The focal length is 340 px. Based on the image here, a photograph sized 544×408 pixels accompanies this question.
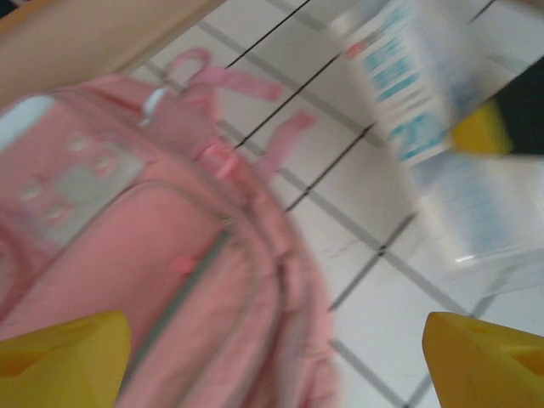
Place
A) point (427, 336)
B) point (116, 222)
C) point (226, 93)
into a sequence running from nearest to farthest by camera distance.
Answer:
point (427, 336), point (116, 222), point (226, 93)

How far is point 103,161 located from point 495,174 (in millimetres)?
318

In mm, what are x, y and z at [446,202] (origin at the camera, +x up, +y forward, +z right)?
(2, 239, 126)

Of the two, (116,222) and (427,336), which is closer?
(427,336)

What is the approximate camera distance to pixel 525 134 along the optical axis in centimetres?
18.5

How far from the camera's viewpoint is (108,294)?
0.266 m

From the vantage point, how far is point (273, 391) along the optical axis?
0.797 ft

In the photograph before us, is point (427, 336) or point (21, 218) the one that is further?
point (21, 218)

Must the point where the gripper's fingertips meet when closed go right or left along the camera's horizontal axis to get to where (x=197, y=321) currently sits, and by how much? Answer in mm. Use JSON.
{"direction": "left", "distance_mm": 56}

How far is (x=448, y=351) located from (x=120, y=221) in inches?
10.53

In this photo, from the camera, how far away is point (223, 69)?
444 mm

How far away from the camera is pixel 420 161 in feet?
0.785

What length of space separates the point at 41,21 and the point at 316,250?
40.3 cm

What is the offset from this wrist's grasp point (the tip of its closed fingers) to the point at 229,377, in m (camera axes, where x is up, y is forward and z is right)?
(-0.090, 0.148, -0.031)

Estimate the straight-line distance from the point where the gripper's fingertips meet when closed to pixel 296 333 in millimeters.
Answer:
176

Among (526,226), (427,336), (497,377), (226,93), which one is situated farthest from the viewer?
(226,93)

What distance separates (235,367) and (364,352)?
128 mm

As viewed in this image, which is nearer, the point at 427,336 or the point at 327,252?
the point at 427,336

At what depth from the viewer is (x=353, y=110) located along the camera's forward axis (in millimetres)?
404

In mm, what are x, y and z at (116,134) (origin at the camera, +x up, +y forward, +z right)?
(68, 319, -147)

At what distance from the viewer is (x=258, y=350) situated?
0.815 feet

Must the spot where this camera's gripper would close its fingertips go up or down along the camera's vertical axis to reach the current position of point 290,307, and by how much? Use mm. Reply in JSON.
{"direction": "down", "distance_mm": 46}

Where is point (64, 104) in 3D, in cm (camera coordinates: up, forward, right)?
(10.1, 33.0, -20.5)

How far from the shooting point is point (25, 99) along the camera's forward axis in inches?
13.45

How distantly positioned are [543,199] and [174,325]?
0.267 metres

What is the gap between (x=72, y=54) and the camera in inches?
16.75

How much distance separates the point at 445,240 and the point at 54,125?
0.361 m
